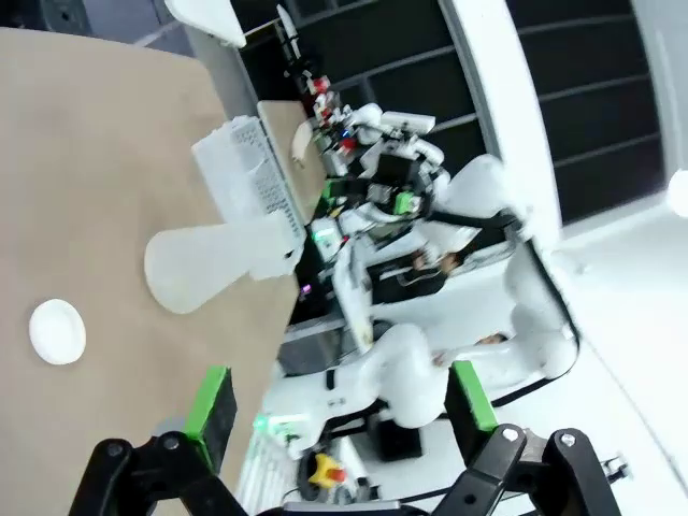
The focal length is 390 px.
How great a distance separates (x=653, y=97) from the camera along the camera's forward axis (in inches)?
145.88

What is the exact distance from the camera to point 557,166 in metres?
4.175

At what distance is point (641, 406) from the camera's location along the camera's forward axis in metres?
2.184

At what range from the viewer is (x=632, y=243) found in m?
3.809

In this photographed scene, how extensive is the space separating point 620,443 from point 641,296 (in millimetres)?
1755

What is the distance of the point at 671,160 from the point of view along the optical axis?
13.076 ft

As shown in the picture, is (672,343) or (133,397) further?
(672,343)

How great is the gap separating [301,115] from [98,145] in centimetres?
230.2

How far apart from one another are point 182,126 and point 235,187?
14.3 centimetres

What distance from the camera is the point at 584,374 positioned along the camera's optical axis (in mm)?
2757

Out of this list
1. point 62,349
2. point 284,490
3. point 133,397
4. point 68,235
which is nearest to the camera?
point 62,349

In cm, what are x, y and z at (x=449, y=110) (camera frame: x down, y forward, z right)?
(-182.6, 422.1, 126.9)

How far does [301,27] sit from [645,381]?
194.88 inches

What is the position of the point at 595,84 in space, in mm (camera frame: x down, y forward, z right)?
(-2236, 3719, 3128)

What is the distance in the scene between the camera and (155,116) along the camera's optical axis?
0.507 meters

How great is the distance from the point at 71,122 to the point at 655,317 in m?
4.108

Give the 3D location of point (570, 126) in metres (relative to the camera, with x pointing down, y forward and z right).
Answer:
(-1.689, 3.959, 2.775)

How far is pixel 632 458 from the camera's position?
189.7 centimetres

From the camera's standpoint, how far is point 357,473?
45.92 inches

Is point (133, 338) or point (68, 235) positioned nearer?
point (68, 235)

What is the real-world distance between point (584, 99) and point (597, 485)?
203.49 inches

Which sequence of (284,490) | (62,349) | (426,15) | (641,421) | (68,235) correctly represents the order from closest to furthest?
(62,349) < (68,235) < (284,490) < (641,421) < (426,15)

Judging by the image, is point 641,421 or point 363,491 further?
point 641,421
